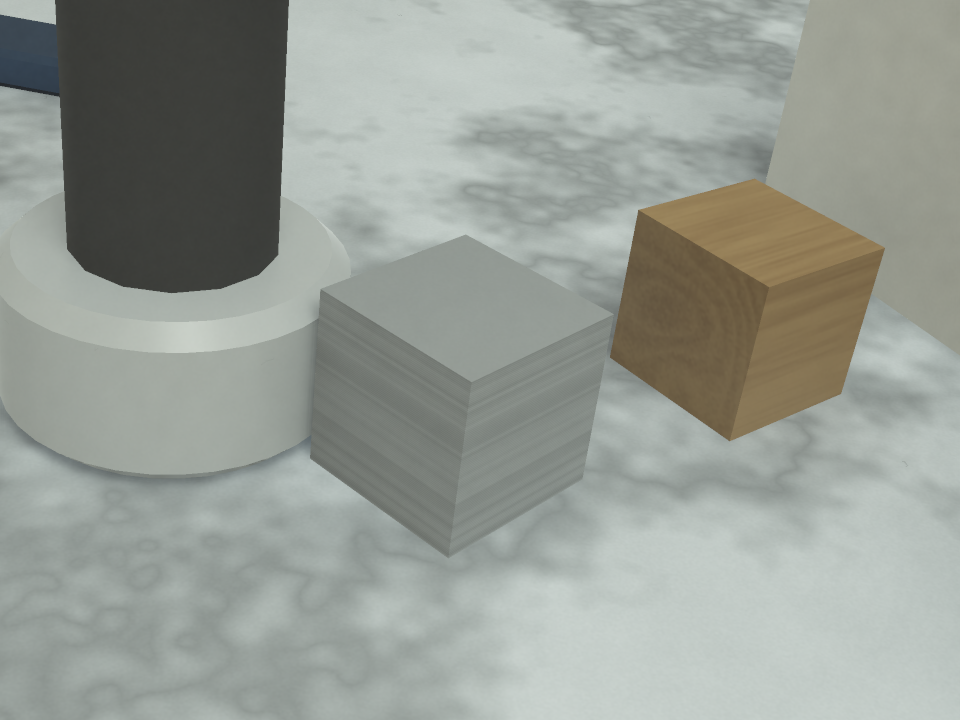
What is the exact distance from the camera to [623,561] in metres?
0.261

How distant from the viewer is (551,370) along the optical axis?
9.96 inches

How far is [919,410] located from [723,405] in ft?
0.174

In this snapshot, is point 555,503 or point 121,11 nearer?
point 121,11

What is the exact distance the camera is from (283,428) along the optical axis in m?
0.268

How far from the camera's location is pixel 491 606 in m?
0.246

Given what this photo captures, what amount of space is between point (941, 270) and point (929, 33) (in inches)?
2.26

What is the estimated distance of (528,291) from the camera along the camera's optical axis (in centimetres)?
26.4

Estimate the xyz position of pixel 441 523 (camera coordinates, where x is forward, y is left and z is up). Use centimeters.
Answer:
(25.4, 0.7, -3.0)

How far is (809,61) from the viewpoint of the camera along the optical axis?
14.59 inches

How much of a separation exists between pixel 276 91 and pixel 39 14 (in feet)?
0.839

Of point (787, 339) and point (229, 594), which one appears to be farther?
point (787, 339)

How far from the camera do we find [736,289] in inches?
11.25

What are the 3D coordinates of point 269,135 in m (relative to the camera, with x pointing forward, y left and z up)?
(0.253, 0.038, 0.041)

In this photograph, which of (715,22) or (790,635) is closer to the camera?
(790,635)

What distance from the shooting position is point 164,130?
0.785 feet
